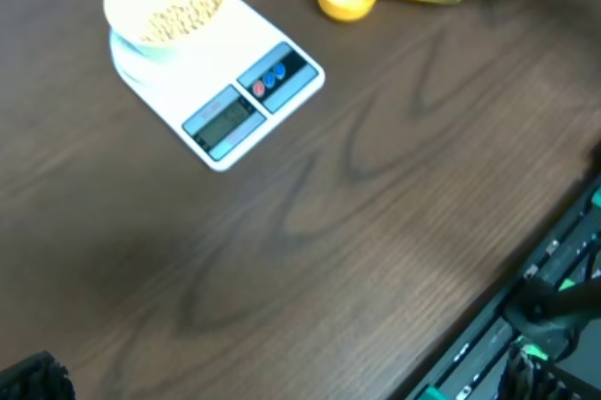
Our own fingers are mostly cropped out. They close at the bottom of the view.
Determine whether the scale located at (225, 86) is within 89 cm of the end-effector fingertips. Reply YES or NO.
YES

